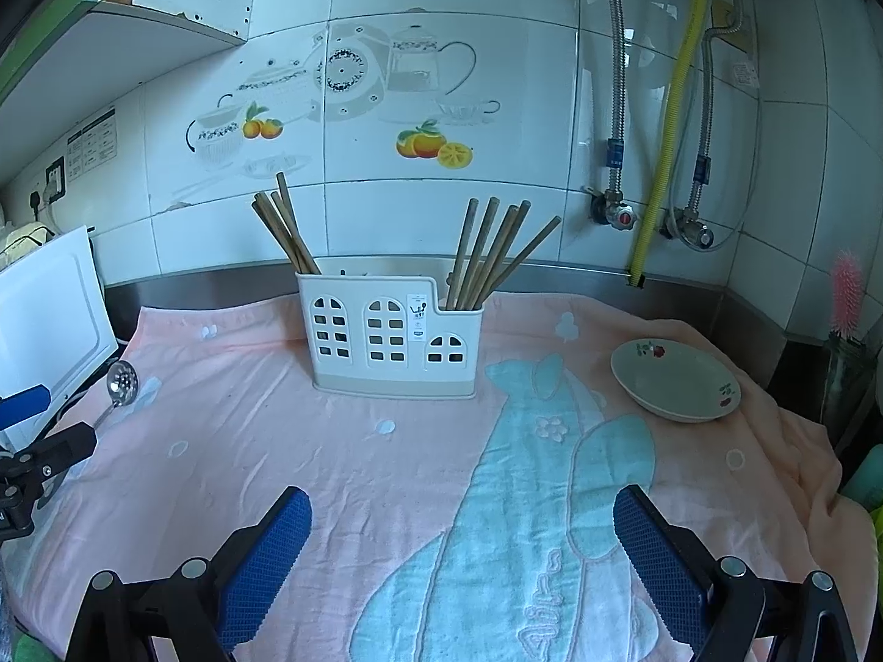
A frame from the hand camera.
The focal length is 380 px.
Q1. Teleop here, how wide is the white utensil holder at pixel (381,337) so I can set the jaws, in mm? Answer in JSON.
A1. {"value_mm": 186}

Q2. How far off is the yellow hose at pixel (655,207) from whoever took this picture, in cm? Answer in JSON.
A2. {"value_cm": 43.5}

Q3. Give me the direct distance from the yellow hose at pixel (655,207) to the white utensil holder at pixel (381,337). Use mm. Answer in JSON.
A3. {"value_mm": 413}

